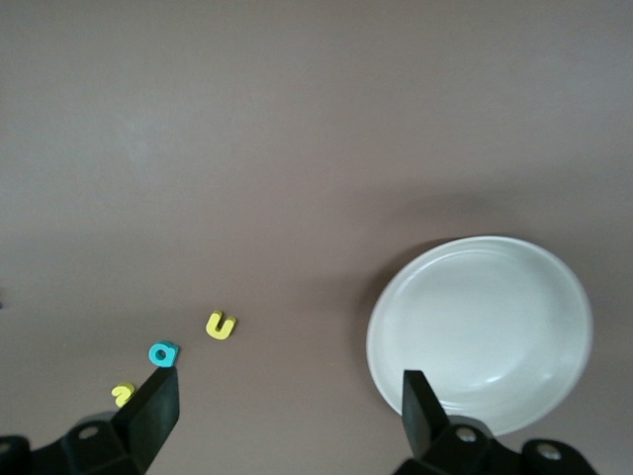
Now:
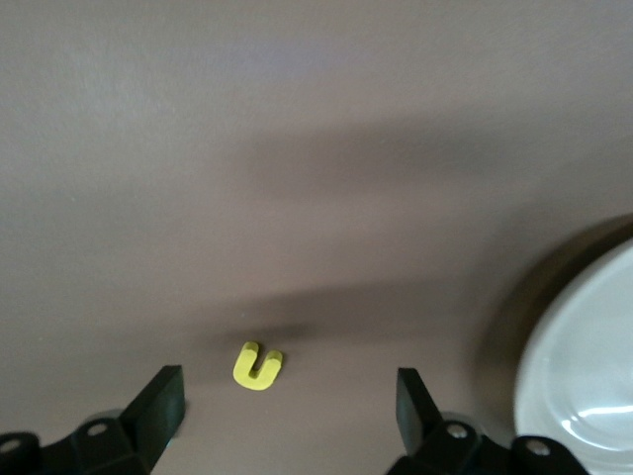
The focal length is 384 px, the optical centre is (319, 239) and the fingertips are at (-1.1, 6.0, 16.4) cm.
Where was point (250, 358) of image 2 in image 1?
[216, 319]
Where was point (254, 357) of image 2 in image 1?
[218, 318]
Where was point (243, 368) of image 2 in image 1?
[212, 325]
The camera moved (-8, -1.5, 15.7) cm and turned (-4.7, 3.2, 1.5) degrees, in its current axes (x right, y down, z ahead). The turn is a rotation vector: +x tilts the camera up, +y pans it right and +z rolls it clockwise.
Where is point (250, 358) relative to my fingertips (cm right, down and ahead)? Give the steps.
Same point in image 1: (216, 319)
Lens distortion: small
Without the rotation = (216, 319) rotated by (4.7, -3.2, -1.5) degrees = (196, 291)
Disparity in y = 291 - 358 = -67 px
Pixels from centre = 291 - 239 = 52 px
Depth = (focal length · move down - pixels from centre · move ahead) / disparity = (384 · (-1.5) - 52 · 15.7) / (-67) = (-576 - 816.4) / (-67) = -1392.4 / (-67) = 20.8 cm
Right of the camera = (x - centre x) · depth / focal length = (250 - 319) · 20.8 / 384 = -3.7 cm
Down from the camera = (y - centre y) · depth / focal length = (358 - 239) · 20.8 / 384 = 6.4 cm
From the fingertips = (right, down, depth) - fingertips = (-3.7, 6.4, 20.8) - (-1.1, 6.0, 16.4) = (-2.6, 0.4, 4.4) cm
Between the fingers? no
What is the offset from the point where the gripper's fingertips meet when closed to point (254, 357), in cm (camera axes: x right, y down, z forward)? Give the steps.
Same point in image 1: (218, 318)
Lens distortion: small
Without the rotation = (218, 318) rotated by (4.7, -3.2, -1.5) degrees = (198, 290)
Disparity in y = 290 - 357 = -67 px
Pixels from centre = 290 - 239 = 51 px
Depth = (focal length · move down - pixels from centre · move ahead) / disparity = (384 · (-1.5) - 51 · 15.7) / (-67) = (-576 - 800.7) / (-67) = -1376.7 / (-67) = 20.5 cm
Right of the camera = (x - centre x) · depth / focal length = (254 - 319) · 20.5 / 384 = -3.5 cm
Down from the camera = (y - centre y) · depth / focal length = (357 - 239) · 20.5 / 384 = 6.3 cm
From the fingertips = (right, down, depth) - fingertips = (-3.5, 6.3, 20.5) - (-1.1, 6.0, 16.4) = (-2.4, 0.3, 4.1) cm
Between the fingers? no
